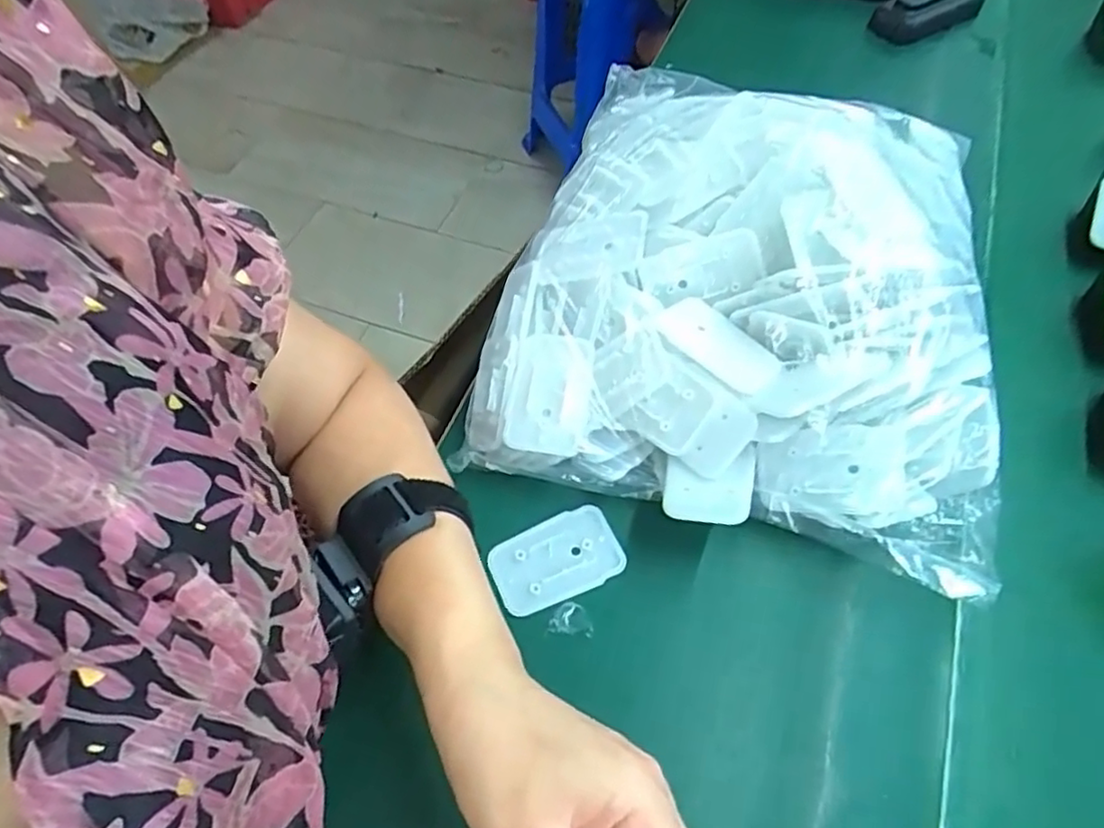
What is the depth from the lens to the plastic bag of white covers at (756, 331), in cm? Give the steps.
Edge pixels: (482, 344), (998, 479)
True size parallel to the image plane ≈ 32.5 cm
Size in pixels = √((998 - 482)² + (479 - 344)²) = 533 px
Focal length ≈ 670 px
Distance from the camera = focal length · true size / size in pixels = 670 · 32.5 / 533 = 40.9 cm
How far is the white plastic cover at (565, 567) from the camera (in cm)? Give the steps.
Edge pixels: (496, 589), (615, 535)
True size parallel to the image plane ≈ 7.1 cm
Size in pixels = √((615 - 496)² + (589 - 535)²) = 131 px
Distance from the camera = focal length · true size / size in pixels = 670 · 7.1 / 131 = 36.3 cm
